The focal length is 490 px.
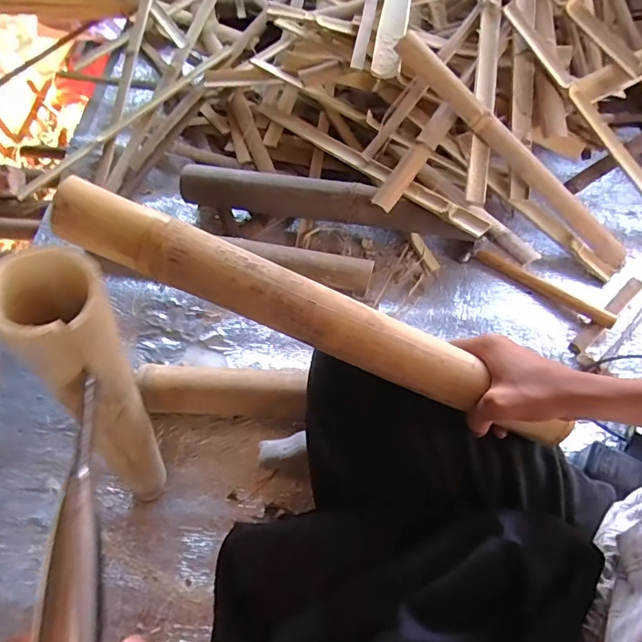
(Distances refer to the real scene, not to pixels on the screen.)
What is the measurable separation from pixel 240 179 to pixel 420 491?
23.05 inches

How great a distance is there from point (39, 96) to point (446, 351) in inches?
73.32

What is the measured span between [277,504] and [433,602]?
0.980ft

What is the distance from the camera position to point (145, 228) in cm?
40.9

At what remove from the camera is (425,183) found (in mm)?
818

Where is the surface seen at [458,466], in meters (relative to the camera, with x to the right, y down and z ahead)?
(0.135, 0.144, 0.480)

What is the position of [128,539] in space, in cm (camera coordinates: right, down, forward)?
(-26.0, 29.4, 65.5)

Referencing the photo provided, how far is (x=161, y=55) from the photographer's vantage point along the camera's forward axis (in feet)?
3.85

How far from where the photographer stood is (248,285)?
0.43m

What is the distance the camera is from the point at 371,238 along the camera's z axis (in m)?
0.88

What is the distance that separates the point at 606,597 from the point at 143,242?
51.2 cm

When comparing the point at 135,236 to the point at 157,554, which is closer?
the point at 135,236

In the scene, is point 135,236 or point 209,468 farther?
point 209,468

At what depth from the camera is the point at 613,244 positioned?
32.83 inches

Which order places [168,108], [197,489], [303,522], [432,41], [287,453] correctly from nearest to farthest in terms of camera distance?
1. [303,522]
2. [287,453]
3. [197,489]
4. [432,41]
5. [168,108]

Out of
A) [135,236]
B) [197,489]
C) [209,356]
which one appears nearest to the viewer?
[135,236]

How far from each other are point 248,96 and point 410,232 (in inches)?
17.06

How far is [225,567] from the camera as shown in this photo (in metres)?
0.56

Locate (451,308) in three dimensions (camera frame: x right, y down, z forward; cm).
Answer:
(21.5, -2.1, 80.1)

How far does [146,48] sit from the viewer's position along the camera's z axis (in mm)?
1172

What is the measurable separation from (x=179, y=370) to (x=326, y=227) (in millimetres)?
371

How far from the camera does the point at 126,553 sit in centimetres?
64.2

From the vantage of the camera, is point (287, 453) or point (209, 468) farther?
point (209, 468)
